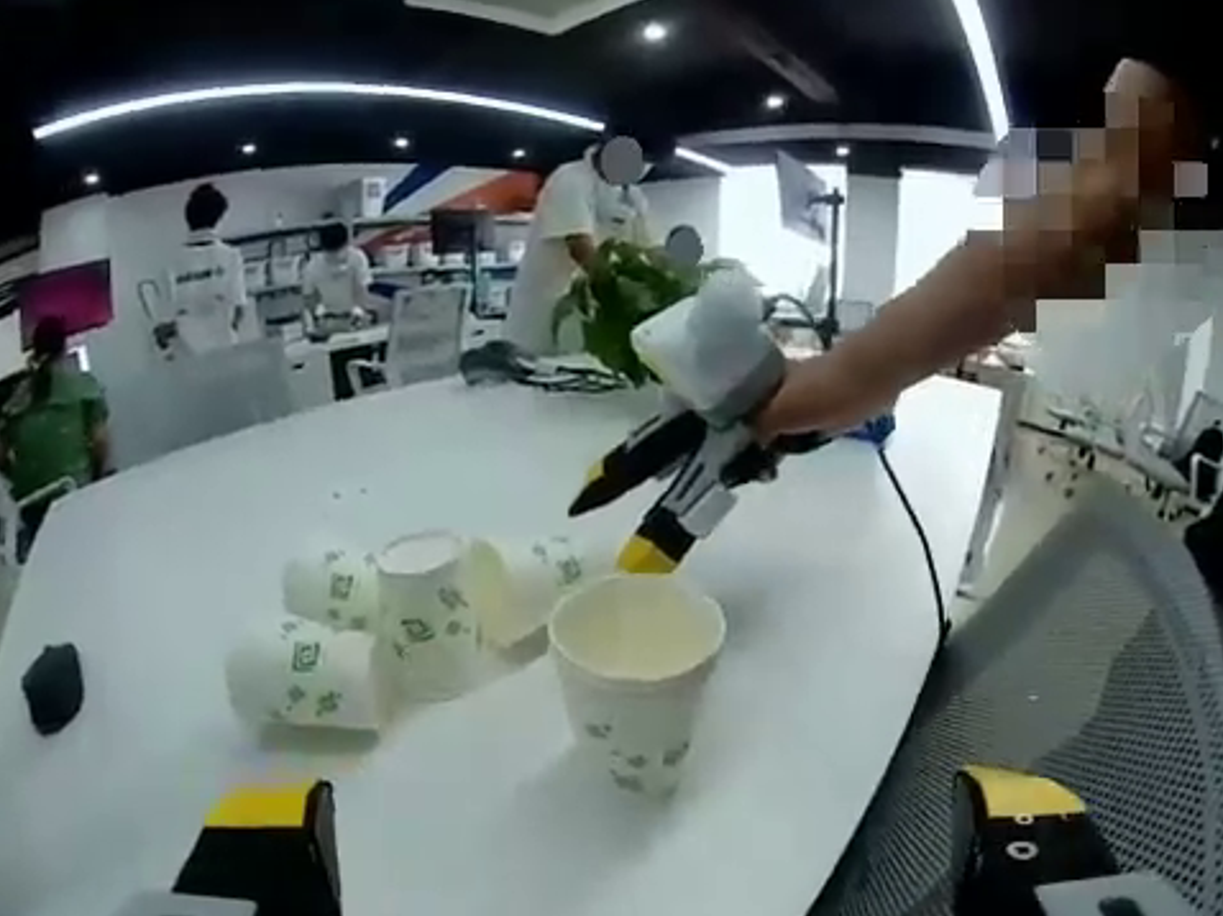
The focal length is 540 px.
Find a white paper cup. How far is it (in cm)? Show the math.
Location: (518, 582)
Opposite edges: (537, 541), (540, 628)
Size in pixels = sqrt((540 - 537)**2 + (628 - 541)**2) = 87 px
Physical size ~ 5.6 cm
Depth = focal length * physical size / size in pixels = 540 * 5.6 / 87 = 34.8 cm
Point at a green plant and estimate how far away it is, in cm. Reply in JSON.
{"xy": [633, 282], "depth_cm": 83.0}
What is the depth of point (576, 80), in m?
3.467
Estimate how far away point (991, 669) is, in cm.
30.6
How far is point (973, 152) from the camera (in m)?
3.602
